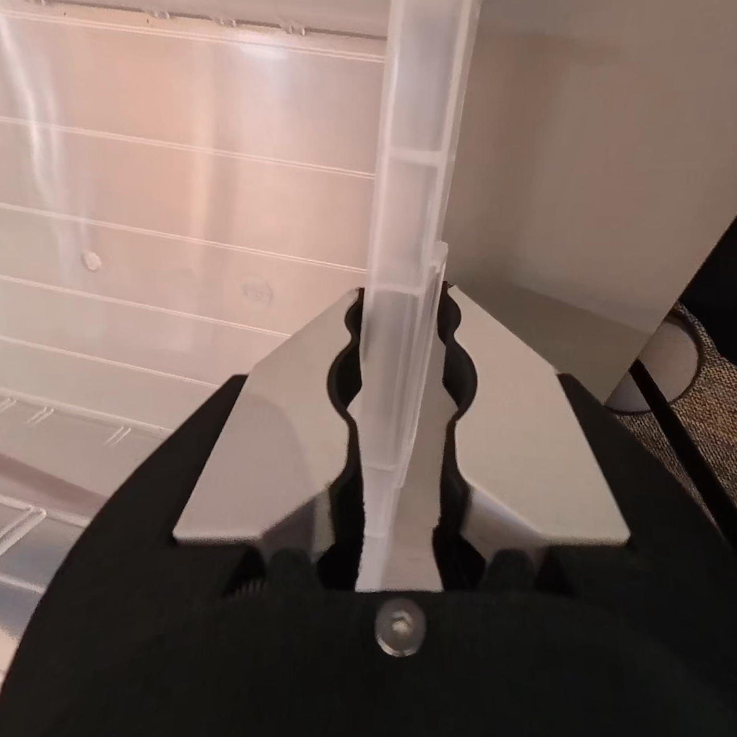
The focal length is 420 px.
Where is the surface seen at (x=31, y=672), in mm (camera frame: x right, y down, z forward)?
(-38, 35, 56)

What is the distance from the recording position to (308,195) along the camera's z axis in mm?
150

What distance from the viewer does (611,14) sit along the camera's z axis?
10.3 cm

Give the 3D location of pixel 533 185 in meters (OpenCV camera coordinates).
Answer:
(0.055, -0.061, 0.129)

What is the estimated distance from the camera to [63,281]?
0.657 ft

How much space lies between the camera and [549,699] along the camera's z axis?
1.78 inches

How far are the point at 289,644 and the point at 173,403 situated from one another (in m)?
0.190

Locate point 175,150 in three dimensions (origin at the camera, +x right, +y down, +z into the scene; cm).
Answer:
(-6.9, -8.1, 15.4)

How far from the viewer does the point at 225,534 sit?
68 millimetres

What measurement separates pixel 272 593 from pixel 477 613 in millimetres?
26

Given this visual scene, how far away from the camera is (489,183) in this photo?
0.133 m

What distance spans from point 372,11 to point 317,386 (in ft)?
0.332

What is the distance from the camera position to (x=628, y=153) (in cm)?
11.7

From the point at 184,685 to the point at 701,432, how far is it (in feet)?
3.502

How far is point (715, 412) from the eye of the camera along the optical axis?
0.803 m

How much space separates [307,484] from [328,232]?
4.28 inches

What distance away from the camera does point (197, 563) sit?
0.211 feet
